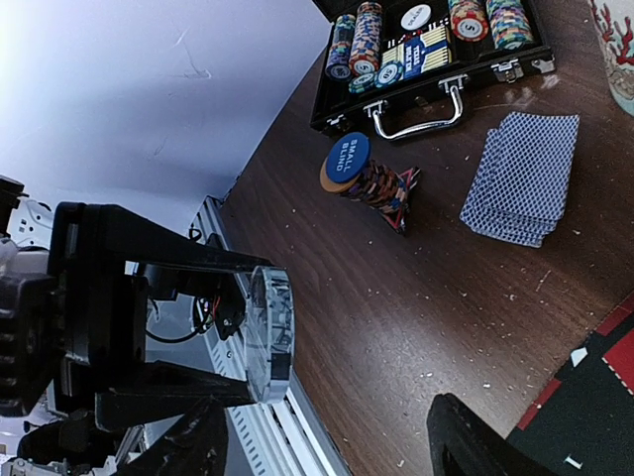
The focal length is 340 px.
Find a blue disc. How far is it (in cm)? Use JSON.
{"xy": [349, 156], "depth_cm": 28.1}
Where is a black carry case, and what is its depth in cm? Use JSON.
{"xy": [478, 66], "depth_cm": 25.7}
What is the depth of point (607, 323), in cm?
16.2
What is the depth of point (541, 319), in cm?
20.0
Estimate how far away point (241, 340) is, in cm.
44.1
